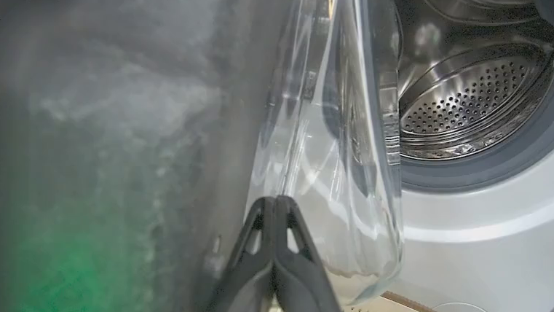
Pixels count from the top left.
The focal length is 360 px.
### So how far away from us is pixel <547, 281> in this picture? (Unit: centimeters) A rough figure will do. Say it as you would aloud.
fifty-one centimetres

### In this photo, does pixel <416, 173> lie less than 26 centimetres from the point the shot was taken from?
no

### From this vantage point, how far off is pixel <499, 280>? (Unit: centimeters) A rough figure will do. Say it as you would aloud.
fifty-three centimetres

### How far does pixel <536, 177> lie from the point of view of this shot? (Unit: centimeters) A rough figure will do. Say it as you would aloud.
forty-seven centimetres

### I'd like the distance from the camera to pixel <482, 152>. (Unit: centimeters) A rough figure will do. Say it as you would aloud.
fifty-two centimetres

